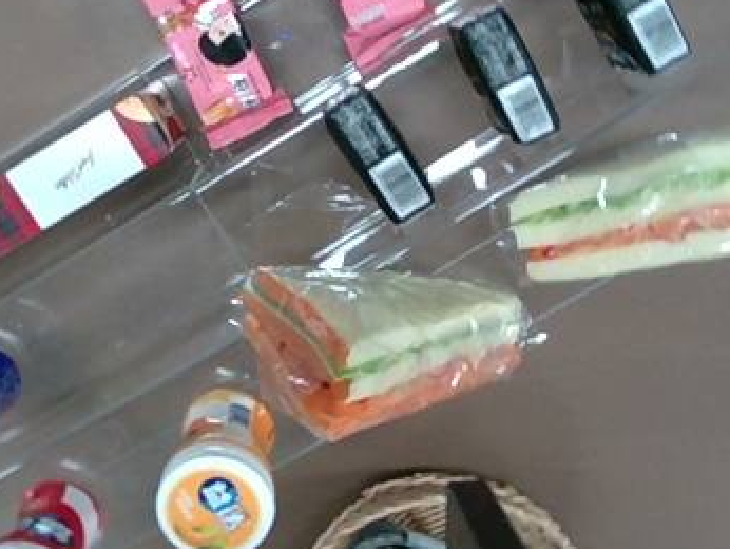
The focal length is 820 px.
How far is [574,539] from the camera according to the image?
0.666 metres

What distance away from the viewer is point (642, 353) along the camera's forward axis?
0.627 meters

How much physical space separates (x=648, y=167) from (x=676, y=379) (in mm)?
299

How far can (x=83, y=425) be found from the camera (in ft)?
1.989

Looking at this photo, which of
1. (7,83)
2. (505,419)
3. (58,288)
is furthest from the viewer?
(505,419)

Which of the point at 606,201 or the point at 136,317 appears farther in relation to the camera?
the point at 136,317

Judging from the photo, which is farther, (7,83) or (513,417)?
(513,417)

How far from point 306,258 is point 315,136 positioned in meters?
0.088

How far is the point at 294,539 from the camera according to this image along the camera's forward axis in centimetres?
65.0

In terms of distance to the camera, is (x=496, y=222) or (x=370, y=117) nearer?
(x=370, y=117)

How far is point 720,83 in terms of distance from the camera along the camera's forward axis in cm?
57.7

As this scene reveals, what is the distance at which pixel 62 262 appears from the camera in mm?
571

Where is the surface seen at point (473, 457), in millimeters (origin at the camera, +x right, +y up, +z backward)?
(80, -137, -641)

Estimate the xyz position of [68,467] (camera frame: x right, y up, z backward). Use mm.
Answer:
(-228, -149, -616)

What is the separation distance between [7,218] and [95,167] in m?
0.062

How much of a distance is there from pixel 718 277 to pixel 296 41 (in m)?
0.346

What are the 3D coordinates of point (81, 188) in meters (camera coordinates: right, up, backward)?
(-0.165, 0.049, -0.455)

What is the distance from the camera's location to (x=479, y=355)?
0.416m

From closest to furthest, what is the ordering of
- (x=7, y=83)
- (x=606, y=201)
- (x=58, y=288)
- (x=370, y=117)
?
1. (x=606, y=201)
2. (x=370, y=117)
3. (x=7, y=83)
4. (x=58, y=288)

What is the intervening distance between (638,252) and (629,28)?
4.68 inches

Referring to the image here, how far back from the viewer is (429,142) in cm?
57.1

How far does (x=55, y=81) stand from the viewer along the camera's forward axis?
1.776ft

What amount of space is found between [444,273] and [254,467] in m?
0.256
